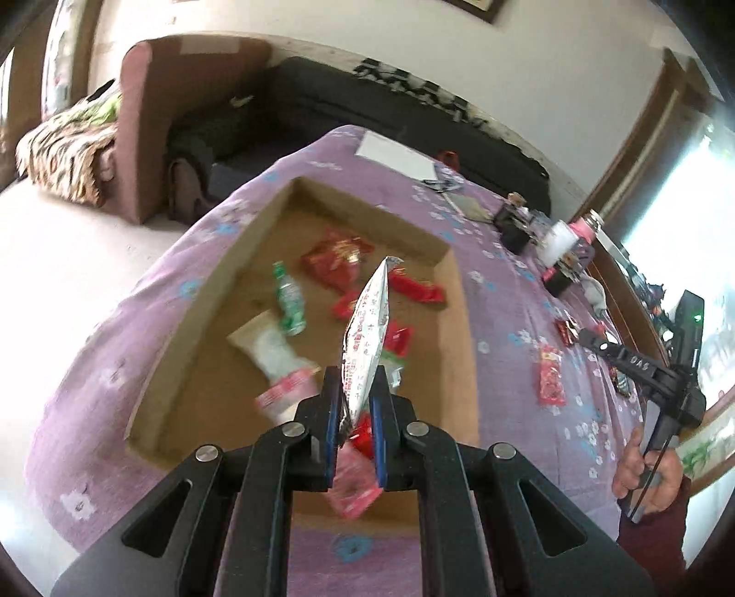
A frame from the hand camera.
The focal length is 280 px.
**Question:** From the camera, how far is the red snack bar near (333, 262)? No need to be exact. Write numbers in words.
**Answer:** ten inches

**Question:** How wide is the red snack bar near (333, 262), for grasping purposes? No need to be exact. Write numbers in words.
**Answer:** two inches

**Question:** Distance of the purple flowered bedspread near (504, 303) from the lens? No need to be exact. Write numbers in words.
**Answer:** fourteen inches

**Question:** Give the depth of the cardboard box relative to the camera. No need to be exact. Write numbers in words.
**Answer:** six inches

